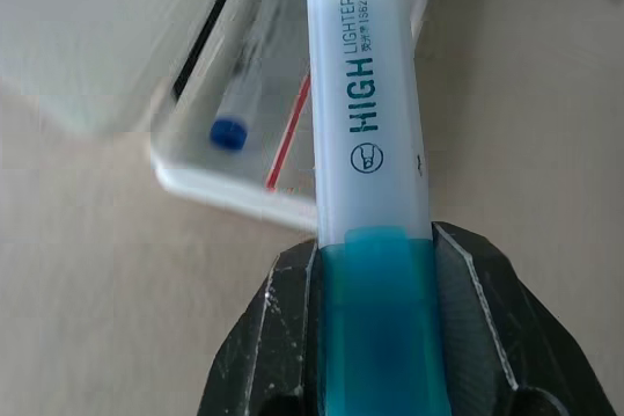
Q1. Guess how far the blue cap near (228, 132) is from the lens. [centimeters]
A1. 17.6 centimeters.

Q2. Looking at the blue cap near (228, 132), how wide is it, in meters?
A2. 0.014 meters.

